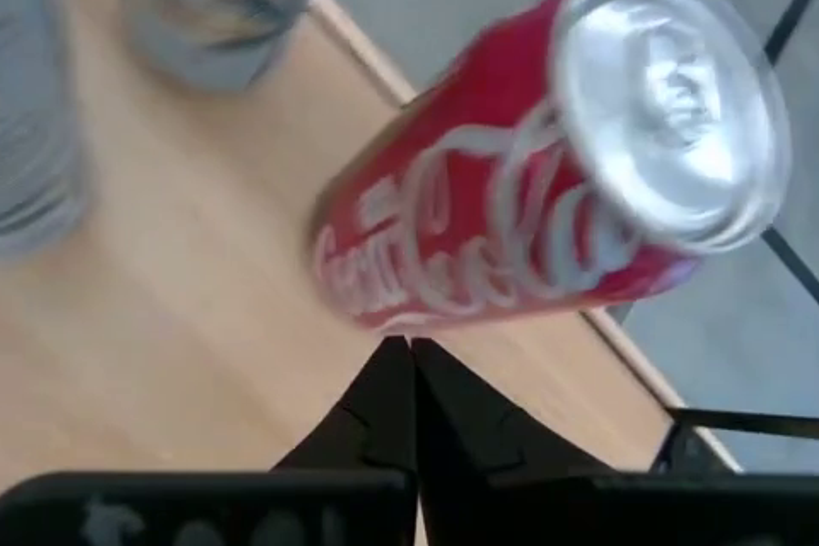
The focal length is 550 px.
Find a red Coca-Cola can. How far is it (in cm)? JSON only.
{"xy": [538, 197], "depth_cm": 9.3}
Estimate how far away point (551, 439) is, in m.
0.066
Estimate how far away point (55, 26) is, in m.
0.090
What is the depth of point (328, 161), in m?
0.202
